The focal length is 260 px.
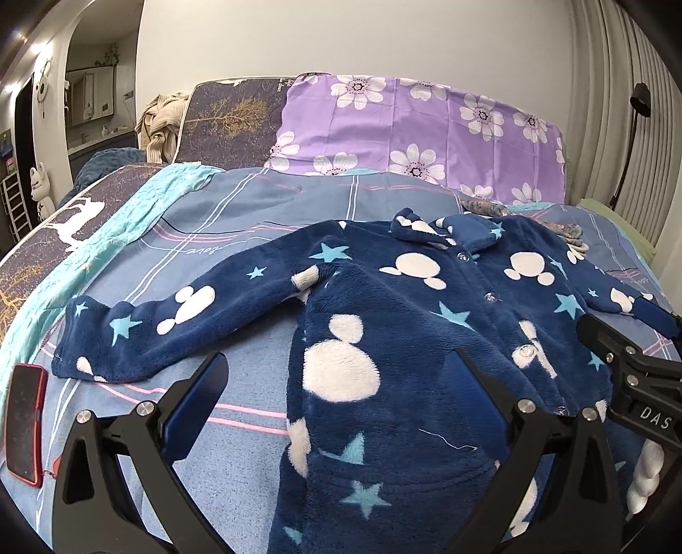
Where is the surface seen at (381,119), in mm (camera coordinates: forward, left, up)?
(942, -180, 659)

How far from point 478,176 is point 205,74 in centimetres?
145.3

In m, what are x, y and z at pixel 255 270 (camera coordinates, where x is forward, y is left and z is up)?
(0.312, 0.100, 0.009)

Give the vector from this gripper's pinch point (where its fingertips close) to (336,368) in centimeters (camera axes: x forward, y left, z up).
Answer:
(6.5, 0.1, -3.5)

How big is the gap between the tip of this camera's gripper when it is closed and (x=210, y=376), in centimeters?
6.5

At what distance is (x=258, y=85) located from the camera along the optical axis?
942 millimetres

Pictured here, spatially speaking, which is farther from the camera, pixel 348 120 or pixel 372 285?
pixel 348 120

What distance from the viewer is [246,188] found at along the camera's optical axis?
628 mm

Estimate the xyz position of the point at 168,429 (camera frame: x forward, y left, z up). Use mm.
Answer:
(58, 52, -46)

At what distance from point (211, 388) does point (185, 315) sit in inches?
8.21

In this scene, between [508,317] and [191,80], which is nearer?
[508,317]

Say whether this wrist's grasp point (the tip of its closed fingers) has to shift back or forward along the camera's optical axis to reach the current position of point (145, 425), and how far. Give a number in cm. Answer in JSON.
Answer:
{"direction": "back", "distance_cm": 7.7}

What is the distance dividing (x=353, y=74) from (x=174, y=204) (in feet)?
3.314

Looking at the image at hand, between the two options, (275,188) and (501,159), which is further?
(501,159)

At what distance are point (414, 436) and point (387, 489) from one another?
1.92 inches

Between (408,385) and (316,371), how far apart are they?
0.072m

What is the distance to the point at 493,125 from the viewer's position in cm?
91.5

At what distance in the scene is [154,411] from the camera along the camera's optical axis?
61 millimetres

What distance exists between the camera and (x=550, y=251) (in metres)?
0.360

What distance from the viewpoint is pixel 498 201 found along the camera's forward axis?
0.935 meters

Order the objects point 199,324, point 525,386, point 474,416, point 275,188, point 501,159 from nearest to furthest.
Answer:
1. point 474,416
2. point 525,386
3. point 199,324
4. point 275,188
5. point 501,159

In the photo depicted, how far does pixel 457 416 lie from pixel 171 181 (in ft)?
2.472

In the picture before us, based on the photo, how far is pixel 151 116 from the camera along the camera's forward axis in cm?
88.7

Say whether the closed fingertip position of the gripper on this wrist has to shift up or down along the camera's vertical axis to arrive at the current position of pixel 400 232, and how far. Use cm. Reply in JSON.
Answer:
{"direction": "up", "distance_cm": 10.3}

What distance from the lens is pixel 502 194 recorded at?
0.956 metres

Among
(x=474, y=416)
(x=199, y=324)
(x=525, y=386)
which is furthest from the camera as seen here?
(x=199, y=324)

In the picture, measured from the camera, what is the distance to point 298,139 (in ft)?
3.166
